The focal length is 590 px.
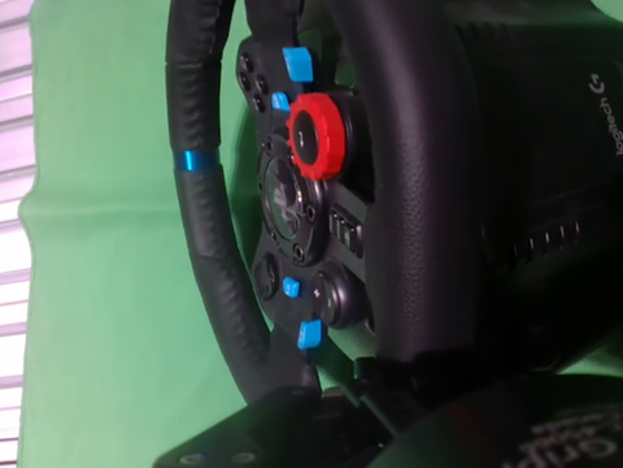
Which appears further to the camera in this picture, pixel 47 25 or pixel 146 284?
pixel 47 25

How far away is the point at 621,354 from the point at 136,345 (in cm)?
36.8

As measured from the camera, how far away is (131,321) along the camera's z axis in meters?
0.493

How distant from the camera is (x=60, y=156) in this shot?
0.516 m

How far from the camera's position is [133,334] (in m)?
0.492

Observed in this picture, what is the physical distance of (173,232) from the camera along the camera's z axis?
485mm

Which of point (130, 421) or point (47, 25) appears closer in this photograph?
point (130, 421)

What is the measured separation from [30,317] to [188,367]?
154 mm

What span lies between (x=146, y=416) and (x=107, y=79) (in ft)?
0.934

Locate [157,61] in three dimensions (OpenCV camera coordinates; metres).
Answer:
(-0.128, -0.143, 0.494)

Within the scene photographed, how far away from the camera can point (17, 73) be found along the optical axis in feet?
1.751

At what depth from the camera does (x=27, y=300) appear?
1.707 ft

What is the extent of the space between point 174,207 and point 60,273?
0.121 meters

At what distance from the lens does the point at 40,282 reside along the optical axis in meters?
0.516

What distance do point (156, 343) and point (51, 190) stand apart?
0.162m

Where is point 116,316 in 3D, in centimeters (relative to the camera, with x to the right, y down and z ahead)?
(-16.4, 6.9, 49.7)

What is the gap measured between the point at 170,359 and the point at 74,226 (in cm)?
14.1

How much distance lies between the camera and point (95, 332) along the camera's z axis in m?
0.501

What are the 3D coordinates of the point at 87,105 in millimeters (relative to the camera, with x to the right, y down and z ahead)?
(-192, -110, 512)

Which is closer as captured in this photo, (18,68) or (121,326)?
(121,326)

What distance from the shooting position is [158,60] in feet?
1.620
